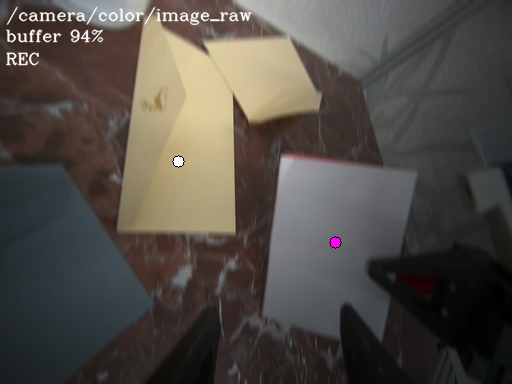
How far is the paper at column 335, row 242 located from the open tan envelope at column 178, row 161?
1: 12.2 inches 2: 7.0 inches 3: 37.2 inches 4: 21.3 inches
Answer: 2
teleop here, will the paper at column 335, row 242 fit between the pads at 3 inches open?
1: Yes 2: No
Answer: 2
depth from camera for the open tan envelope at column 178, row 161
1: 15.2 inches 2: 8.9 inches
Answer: 2
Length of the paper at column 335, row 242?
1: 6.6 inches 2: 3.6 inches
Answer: 1
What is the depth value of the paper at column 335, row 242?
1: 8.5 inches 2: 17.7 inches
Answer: 1
